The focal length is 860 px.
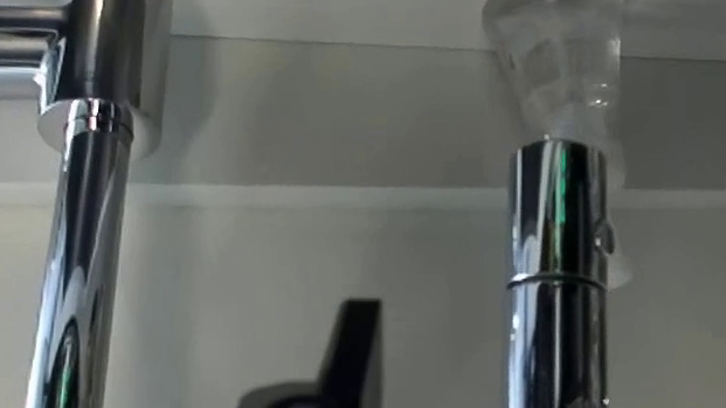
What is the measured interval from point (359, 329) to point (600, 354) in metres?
0.10

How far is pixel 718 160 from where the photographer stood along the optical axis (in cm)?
52.0

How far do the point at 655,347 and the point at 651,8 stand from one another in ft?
0.67

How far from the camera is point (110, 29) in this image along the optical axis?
1.349 ft

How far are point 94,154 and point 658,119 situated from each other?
1.100 ft

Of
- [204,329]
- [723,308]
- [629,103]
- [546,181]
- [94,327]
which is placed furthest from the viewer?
[629,103]

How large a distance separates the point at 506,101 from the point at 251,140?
0.15 metres

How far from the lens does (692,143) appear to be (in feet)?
1.72

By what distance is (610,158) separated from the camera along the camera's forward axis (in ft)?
1.43

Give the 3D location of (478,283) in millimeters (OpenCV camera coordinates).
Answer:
(66, 45, 478)

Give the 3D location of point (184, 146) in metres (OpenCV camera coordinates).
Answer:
(-0.096, -0.031, 0.481)

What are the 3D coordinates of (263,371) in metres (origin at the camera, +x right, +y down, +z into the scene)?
(-0.050, 0.086, 0.445)

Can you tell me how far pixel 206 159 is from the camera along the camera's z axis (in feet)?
1.57

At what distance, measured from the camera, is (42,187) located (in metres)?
0.47

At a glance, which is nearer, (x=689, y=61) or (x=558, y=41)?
(x=558, y=41)

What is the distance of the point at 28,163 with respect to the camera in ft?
1.53

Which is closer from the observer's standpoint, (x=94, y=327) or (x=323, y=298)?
(x=94, y=327)

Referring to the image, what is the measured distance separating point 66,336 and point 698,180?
0.37 m

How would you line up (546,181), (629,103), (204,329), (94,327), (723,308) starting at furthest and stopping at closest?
(629,103), (723,308), (204,329), (94,327), (546,181)

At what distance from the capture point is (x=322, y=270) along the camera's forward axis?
1.552ft

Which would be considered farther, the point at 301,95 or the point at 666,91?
the point at 666,91

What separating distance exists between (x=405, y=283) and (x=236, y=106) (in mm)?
138

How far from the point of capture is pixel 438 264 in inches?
18.95
